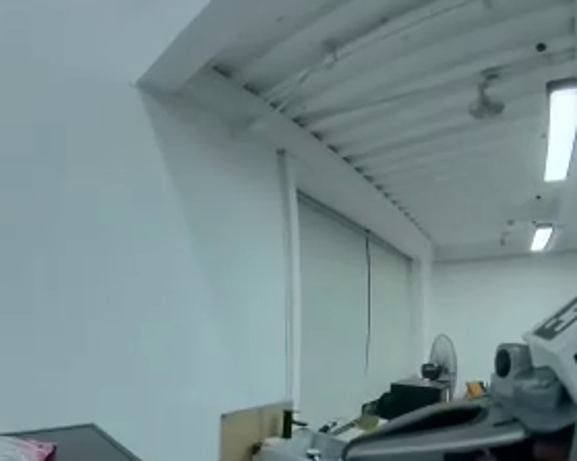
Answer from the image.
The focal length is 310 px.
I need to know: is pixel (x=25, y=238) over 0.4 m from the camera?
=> yep
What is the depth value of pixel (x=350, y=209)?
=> 3.33 m
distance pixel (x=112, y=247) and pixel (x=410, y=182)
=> 3.07 m
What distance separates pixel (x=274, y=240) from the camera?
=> 2.05 m
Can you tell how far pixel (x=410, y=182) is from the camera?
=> 3.45 m
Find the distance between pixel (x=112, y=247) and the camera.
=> 1.14 m
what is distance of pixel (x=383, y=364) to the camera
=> 3.66 m
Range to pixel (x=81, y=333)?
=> 0.93 m
